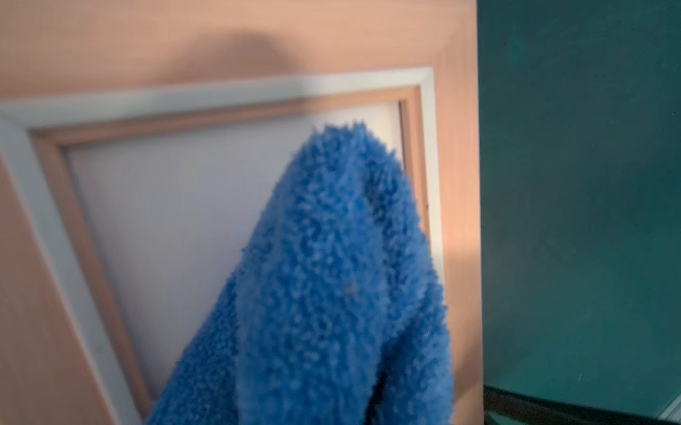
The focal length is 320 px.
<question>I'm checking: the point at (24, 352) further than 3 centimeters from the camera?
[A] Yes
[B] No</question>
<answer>[A] Yes</answer>
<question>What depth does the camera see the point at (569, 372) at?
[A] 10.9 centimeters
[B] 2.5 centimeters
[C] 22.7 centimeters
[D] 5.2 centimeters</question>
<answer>[C] 22.7 centimeters</answer>
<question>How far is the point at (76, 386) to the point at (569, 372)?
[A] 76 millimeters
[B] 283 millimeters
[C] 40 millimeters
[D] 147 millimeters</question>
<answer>[B] 283 millimeters</answer>
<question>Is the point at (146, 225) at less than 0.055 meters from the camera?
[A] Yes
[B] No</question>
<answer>[B] No</answer>
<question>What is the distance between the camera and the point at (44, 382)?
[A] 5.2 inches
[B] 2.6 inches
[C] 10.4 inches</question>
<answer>[B] 2.6 inches</answer>
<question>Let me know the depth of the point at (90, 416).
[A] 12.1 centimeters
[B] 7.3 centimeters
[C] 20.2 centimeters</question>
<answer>[B] 7.3 centimeters</answer>
